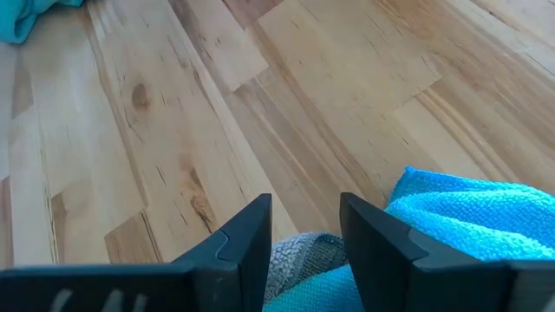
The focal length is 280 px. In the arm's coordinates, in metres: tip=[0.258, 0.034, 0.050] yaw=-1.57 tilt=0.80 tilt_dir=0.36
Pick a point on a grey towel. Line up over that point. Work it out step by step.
Grey towel: pixel (298, 254)
Going straight down, the gripper lands at: (336, 225)
Gap right in the picture ≈ -0.015 m
Gap up in the picture ≈ -0.017 m
Picture right, in the arm's axes = (cos(yaw), sin(yaw)) = (cos(-1.57), sin(-1.57)) = (0.001, -1.000)
Picture up, in the arm's axes = (-sin(yaw), cos(yaw)) = (1.000, 0.001)
Move = gap right × picture right + gap up × picture up = -0.015 × (0.001, -1.000) + (-0.017) × (1.000, 0.001) = (-0.017, 0.015) m
Target = tip + move = (0.258, 0.034) + (-0.017, 0.015) = (0.241, 0.049) m
Length of the move = √((-0.017)² + 0.015²) = 0.023 m
Already lined up (within 0.02 m)? 0.023 ≥ 0.02, so no
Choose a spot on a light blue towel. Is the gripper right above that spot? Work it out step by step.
Light blue towel: pixel (473, 216)
Going straight down, the gripper lands at: (336, 225)
Gap right in the picture ≈ 0.064 m
Gap up in the picture ≈ -0.002 m
Picture right, in the arm's axes = (cos(yaw), sin(yaw)) = (cos(-1.57), sin(-1.57)) = (0.001, -1.000)
Picture up, in the arm's axes = (-sin(yaw), cos(yaw)) = (1.000, 0.001)
Move = gap right × picture right + gap up × picture up = 0.064 × (0.001, -1.000) + (-0.002) × (1.000, 0.001) = (-0.002, -0.064) m
Target = tip + move = (0.258, 0.034) + (-0.002, -0.064) = (0.256, -0.030) m
Length of the move = √((-0.002)² + (-0.064)²) = 0.064 m
Lined up (within 0.02 m)? 0.064 ≥ 0.02, so no
